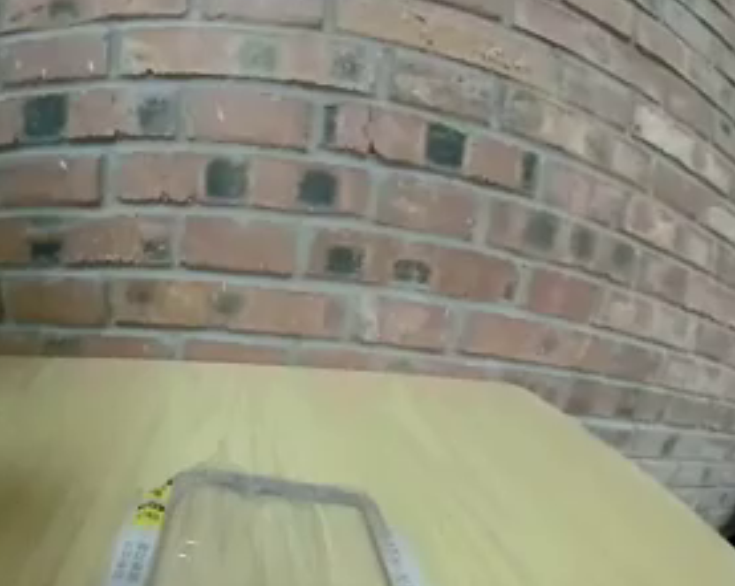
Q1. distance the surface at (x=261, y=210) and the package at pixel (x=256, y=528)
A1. 30.5 cm

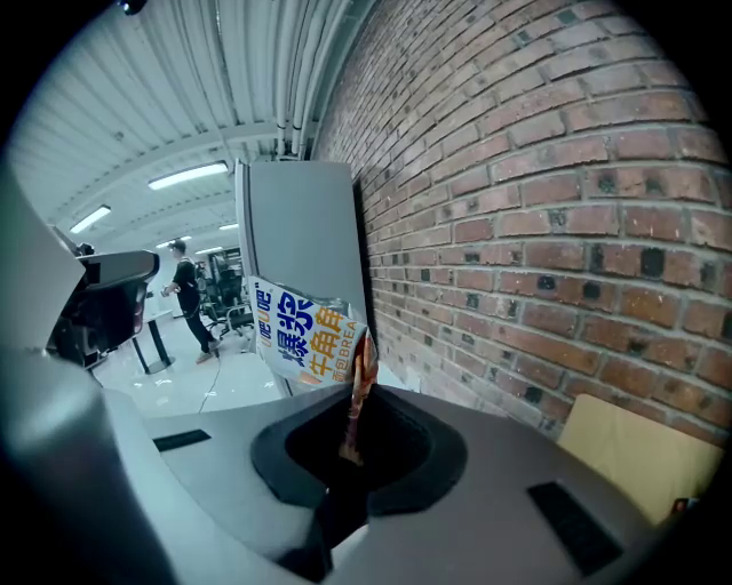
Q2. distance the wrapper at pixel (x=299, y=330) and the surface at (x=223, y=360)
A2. 261.1 cm

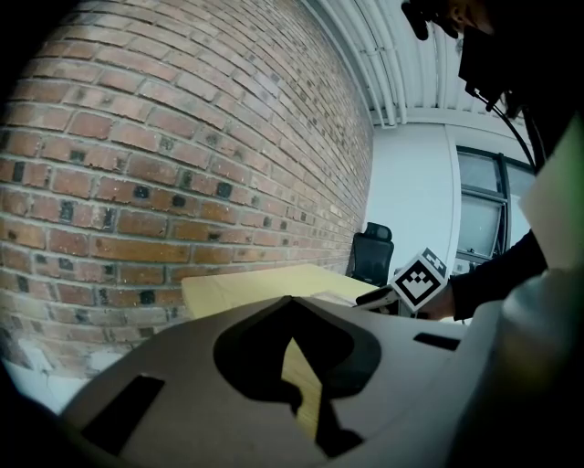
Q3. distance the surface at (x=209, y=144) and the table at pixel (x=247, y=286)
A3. 38.6 cm

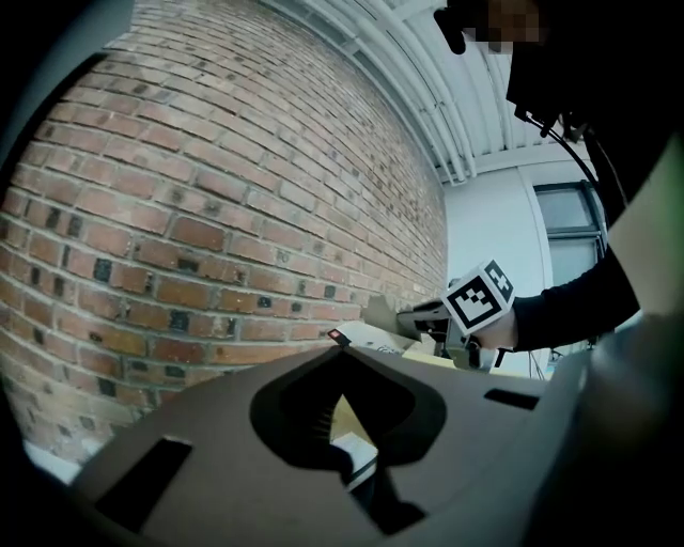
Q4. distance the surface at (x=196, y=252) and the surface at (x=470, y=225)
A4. 239.6 cm

